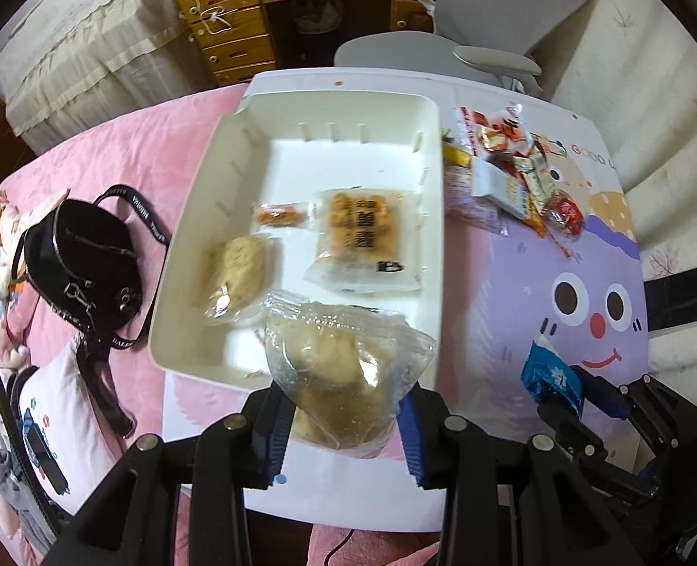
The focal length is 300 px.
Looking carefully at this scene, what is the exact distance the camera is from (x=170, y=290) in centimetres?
25.1

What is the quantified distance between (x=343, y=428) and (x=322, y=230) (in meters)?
0.220

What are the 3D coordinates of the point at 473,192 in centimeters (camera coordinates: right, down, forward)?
(13.3, -9.6, 28.8)

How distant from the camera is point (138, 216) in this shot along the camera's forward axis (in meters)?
0.519

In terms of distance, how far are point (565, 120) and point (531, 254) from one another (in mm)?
324

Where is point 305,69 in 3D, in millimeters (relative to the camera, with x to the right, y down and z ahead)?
(-73, -377, 428)

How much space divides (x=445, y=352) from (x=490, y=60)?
527 millimetres

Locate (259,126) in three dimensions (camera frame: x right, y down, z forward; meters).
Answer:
(-0.117, -0.209, 0.349)

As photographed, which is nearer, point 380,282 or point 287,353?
point 287,353

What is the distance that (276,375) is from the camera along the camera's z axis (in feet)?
0.309

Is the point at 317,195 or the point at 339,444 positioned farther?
the point at 317,195

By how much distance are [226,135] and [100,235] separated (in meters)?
0.359

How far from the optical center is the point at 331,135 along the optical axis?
0.356m

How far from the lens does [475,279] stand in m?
0.312

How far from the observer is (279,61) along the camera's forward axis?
3.520 ft

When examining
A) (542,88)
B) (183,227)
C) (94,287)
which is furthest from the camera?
(542,88)

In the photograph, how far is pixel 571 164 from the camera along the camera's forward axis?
1.155ft

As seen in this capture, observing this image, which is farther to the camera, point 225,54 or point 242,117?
point 225,54

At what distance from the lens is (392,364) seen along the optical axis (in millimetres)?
92

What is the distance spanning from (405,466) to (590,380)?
0.663 ft

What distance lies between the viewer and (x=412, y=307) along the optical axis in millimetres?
306

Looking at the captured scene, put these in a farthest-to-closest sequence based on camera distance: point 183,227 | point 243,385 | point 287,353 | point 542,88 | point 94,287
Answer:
point 542,88, point 94,287, point 183,227, point 243,385, point 287,353

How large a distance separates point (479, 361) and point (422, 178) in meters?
0.215
